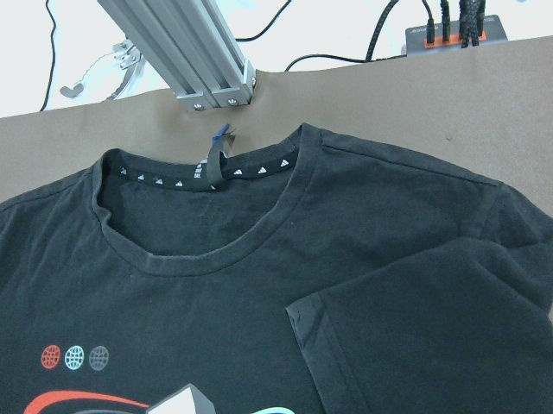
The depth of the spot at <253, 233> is 11.9in.
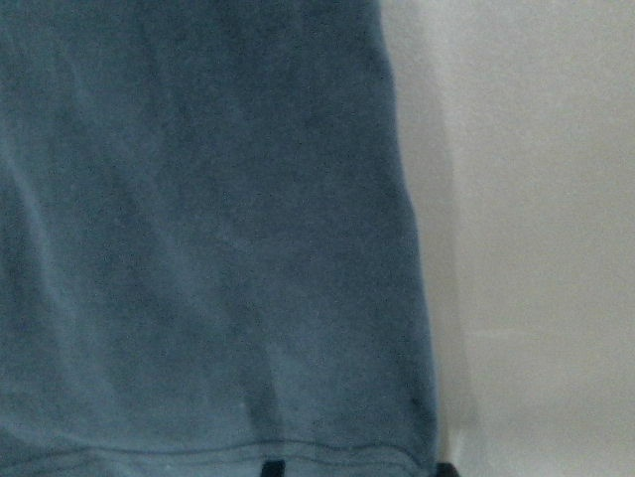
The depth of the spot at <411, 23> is 4.9in.
